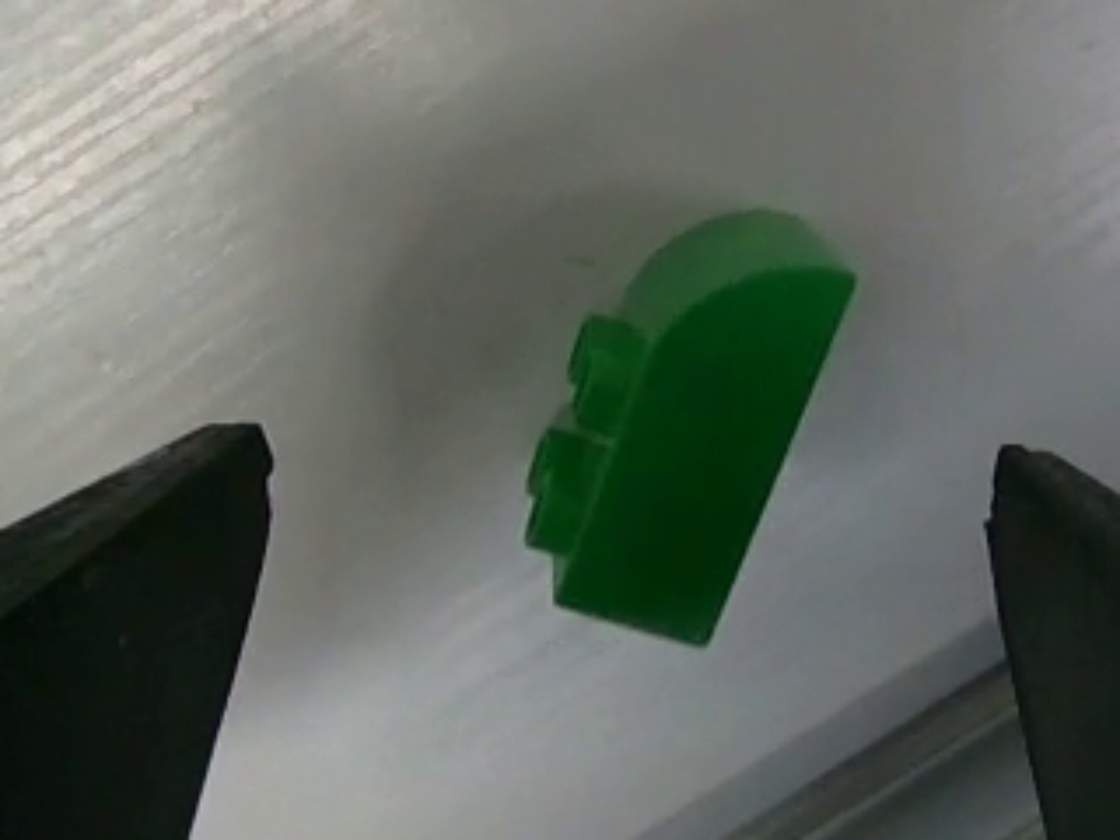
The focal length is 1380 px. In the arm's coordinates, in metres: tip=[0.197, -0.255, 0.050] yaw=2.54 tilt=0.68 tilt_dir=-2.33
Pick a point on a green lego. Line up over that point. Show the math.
Green lego: pixel (656, 470)
Spot straight below the gripper: (617, 461)
Offset right in the image ≈ 0.004 m
Offset up in the image ≈ -0.002 m
Image right, in the arm's axes = (cos(yaw), sin(yaw)) = (cos(2.54), sin(2.54)) = (-0.824, 0.566)
Image up, in the arm's axes = (-sin(yaw), cos(yaw)) = (-0.566, -0.824)
Move = offset right · image right + offset up · image up = 0.004 · (-0.824, 0.566) + (-0.002) · (-0.566, -0.824) = (-0.002, 0.004) m
Goal = tip + move = (0.197, -0.255) + (-0.002, 0.004) = (0.195, -0.251) m
Length of the move = √((-0.002)² + 0.004²) = 0.004 m
Lined up already (within 0.02 m)? 0.004 < 0.02, so yes
